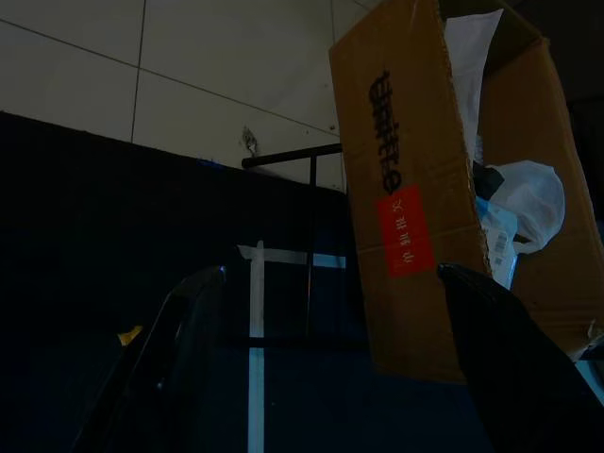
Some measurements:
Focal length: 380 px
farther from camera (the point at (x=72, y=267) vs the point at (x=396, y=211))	point at (x=72, y=267)
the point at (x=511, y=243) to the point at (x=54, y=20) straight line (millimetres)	929
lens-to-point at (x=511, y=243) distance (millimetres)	524
